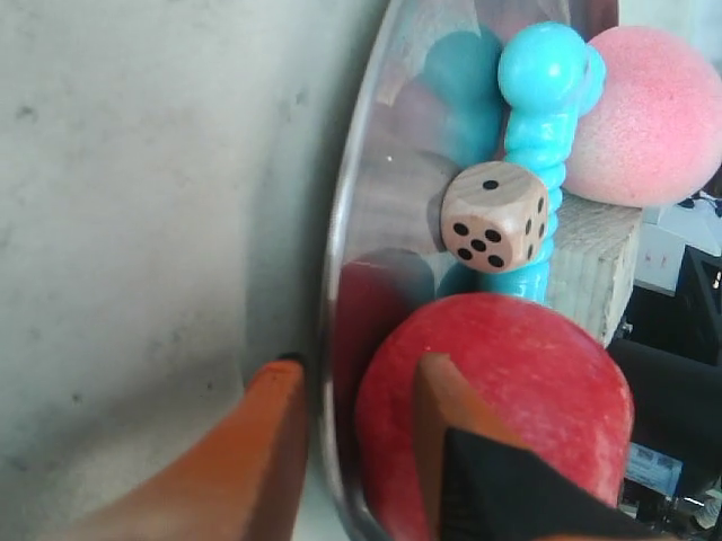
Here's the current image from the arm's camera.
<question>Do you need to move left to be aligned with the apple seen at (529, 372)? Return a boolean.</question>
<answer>False</answer>
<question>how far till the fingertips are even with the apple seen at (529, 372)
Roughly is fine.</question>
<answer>2 centimeters.</answer>
